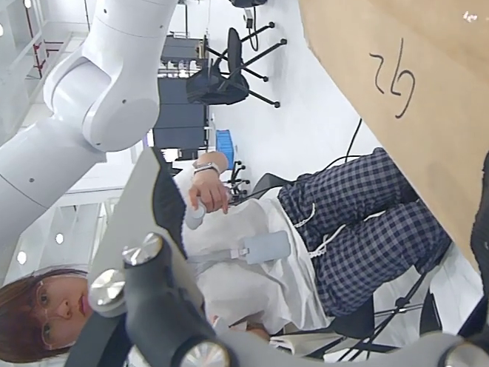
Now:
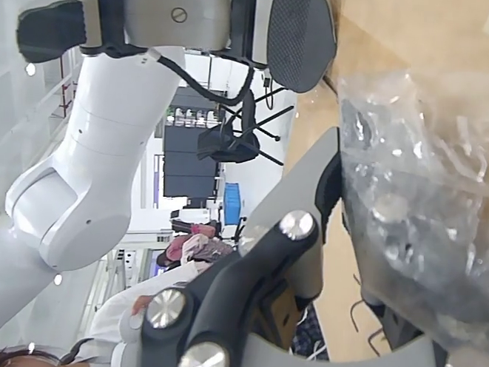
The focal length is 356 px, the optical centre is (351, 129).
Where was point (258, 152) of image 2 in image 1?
[248, 91]
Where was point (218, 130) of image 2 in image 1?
[206, 73]
